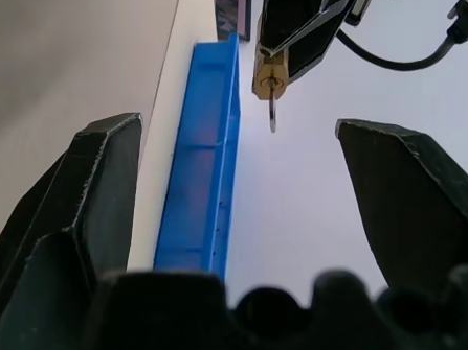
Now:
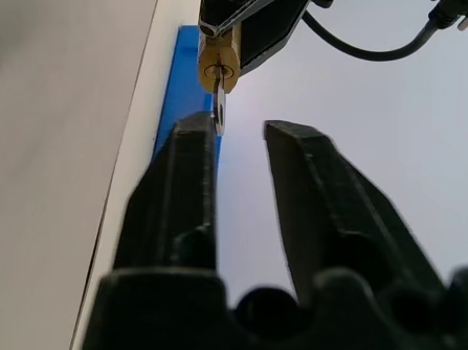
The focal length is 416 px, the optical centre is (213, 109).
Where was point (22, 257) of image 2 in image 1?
hidden
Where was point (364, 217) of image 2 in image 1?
on the gripper
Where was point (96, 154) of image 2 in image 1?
hidden
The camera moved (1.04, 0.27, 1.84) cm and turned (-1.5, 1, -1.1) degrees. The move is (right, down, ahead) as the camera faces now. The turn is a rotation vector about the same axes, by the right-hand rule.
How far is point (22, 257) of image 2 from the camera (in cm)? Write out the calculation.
Match in image 1: hidden, so can't triangulate
Depth by eye ~ 22.0 cm
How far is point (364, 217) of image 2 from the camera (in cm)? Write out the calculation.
Match in image 1: it moves with the camera, so can't triangulate
Depth by eye ~ 6.7 cm
